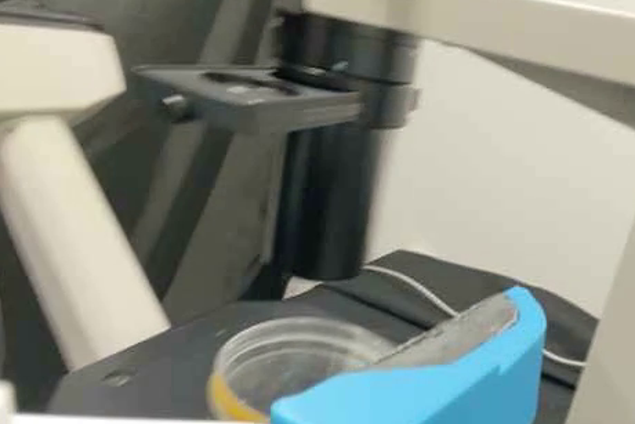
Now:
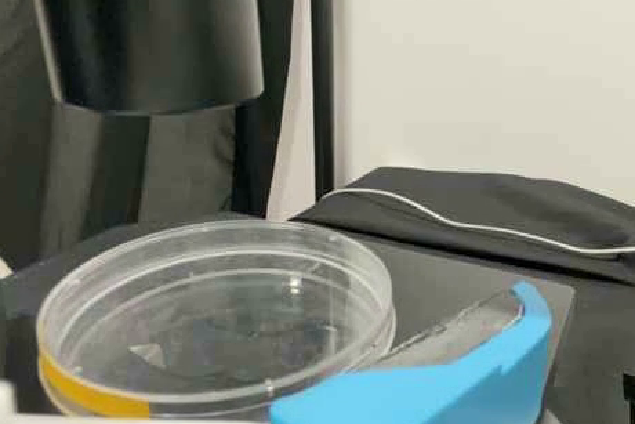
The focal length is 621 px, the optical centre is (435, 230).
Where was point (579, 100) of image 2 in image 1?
[578, 229]
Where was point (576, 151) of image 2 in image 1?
[570, 270]
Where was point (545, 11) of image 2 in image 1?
[562, 152]
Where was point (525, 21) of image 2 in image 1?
[544, 156]
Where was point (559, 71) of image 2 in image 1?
[566, 202]
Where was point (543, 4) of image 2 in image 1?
[561, 146]
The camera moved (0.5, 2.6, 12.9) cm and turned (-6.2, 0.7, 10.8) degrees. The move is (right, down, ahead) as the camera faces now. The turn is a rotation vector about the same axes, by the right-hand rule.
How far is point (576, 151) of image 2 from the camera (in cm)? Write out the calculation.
Same point in image 1: (570, 270)
Lens distortion: small
Corrected for the turn = (570, 270) rotated by (6.2, -0.7, -10.8) degrees = (561, 178)
Disparity in y = 178 − 151 = 27 px
Pixels from centre = 178 − 230 = -52 px
Depth = (focal length × move down − pixels from centre × move ahead) ÷ disparity = (621 × 2.6 − (-52) × 12.9) ÷ 27 = (1614.6 − (-670.8)) ÷ 27 = 2285.4 ÷ 27 = 84.6 cm
